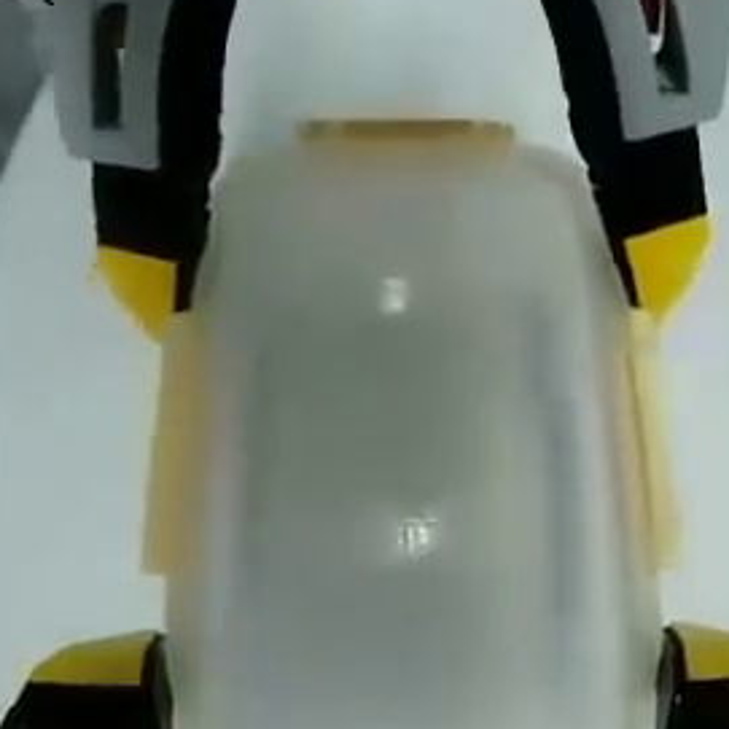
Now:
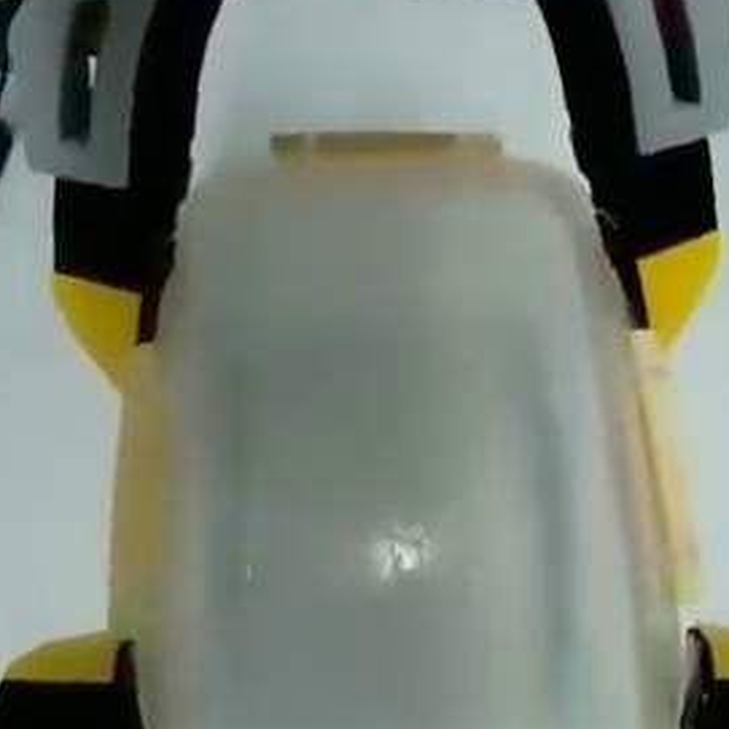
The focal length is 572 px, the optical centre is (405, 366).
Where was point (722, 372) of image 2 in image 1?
hidden
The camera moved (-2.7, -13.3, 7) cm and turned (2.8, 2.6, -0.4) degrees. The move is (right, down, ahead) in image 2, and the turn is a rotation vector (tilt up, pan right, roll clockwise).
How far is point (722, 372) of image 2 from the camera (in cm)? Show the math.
Same point in image 1: hidden, so can't triangulate
Depth ~ 20.3 cm
